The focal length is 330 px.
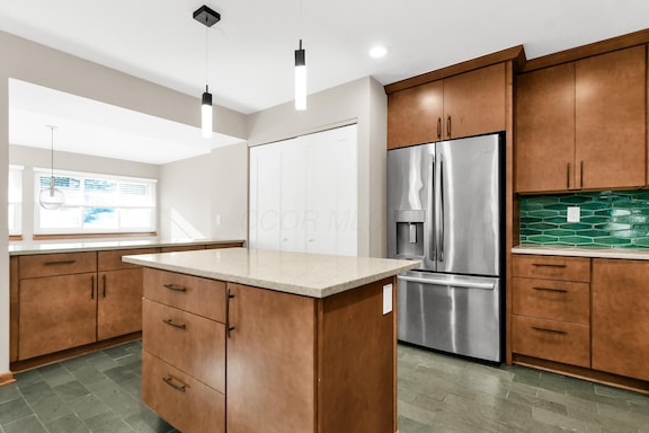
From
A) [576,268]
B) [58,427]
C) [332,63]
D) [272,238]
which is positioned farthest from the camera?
[272,238]

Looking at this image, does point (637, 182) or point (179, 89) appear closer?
point (637, 182)

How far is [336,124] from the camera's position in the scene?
336cm

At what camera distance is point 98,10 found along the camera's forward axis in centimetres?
210

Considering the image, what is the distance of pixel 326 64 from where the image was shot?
2.92m

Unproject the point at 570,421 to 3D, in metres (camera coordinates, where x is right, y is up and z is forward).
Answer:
(1.39, -1.16, 1.92)

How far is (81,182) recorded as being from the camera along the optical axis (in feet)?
20.6

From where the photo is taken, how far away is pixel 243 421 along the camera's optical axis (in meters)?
1.31

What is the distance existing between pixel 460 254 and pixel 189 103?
3121 millimetres

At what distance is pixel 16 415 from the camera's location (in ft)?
6.02

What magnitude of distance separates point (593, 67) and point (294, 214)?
2.89m

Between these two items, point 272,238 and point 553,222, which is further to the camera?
point 272,238

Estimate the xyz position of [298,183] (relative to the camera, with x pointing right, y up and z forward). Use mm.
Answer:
(-305, 374, 3691)

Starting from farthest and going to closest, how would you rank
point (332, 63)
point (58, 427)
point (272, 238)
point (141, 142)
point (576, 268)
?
point (141, 142)
point (272, 238)
point (332, 63)
point (576, 268)
point (58, 427)

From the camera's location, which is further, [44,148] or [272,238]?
[44,148]

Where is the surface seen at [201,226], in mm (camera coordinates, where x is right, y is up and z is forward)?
(-2551, -199, 6649)

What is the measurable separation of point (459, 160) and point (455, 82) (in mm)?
721

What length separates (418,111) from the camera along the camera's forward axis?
124 inches

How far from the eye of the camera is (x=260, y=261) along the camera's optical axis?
69.2 inches

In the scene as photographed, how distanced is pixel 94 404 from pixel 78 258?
1.25m

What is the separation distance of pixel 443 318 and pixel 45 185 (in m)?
6.97

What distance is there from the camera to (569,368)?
2.51 meters

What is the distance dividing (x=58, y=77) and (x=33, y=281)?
1.61m
